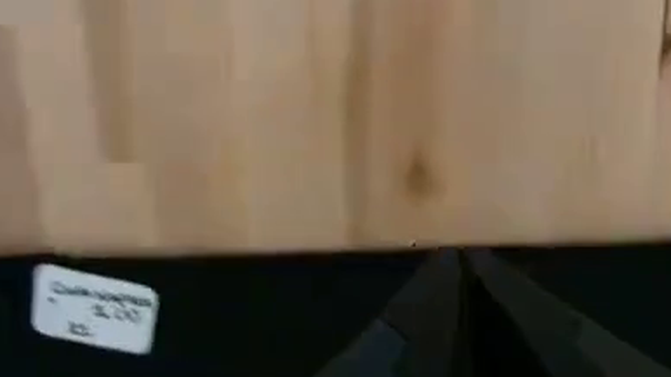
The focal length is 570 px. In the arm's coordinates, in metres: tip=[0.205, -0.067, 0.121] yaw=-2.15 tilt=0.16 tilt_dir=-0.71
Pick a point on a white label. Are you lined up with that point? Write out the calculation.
White label: pixel (94, 308)
Spot straight below the gripper: (411, 163)
Gap right in the image ≈ -0.142 m
Gap up in the image ≈ -0.064 m
Image right, in the arm's axes = (cos(yaw), sin(yaw)) = (cos(-2.15), sin(-2.15)) = (-0.547, -0.837)
Image up, in the arm's axes = (-sin(yaw), cos(yaw)) = (0.837, -0.547)
Move = gap right · image right + gap up · image up = -0.142 · (-0.547, -0.837) + (-0.064) · (0.837, -0.547) = (0.024, 0.154) m
New position = tip + move = (0.205, -0.067) + (0.024, 0.154) = (0.229, 0.087) m
Length of the move = √(0.024² + 0.154²) = 0.156 m
Lined up (within 0.02 m)? 0.156 ≥ 0.02, so no
